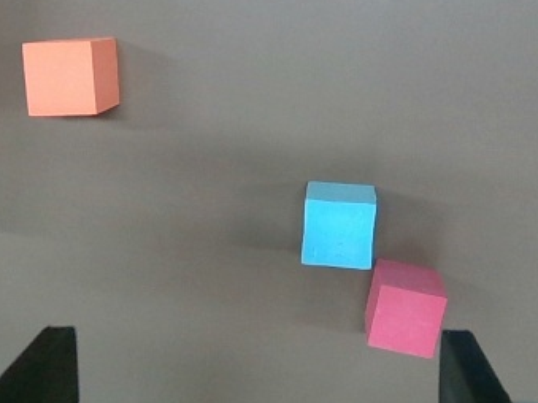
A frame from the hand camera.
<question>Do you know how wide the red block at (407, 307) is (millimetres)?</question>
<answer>65 mm.</answer>
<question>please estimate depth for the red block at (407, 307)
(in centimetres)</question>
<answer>53 cm.</answer>
